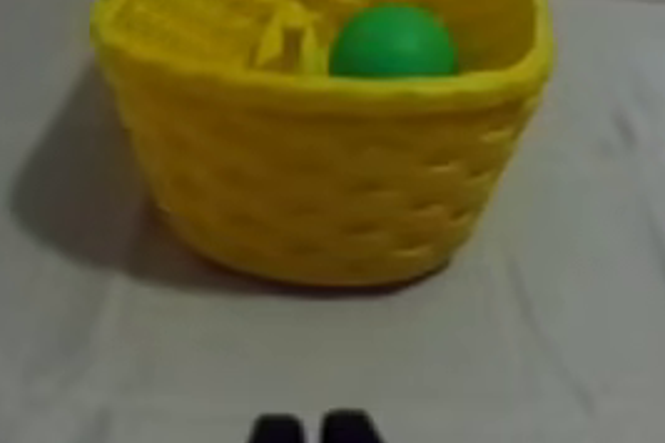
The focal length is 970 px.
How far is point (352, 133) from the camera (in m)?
0.355
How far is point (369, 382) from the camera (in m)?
0.387
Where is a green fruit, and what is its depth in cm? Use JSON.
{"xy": [392, 46], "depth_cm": 47.9}
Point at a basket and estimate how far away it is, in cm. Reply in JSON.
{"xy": [312, 182], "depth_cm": 37.6}
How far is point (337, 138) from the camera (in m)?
0.358
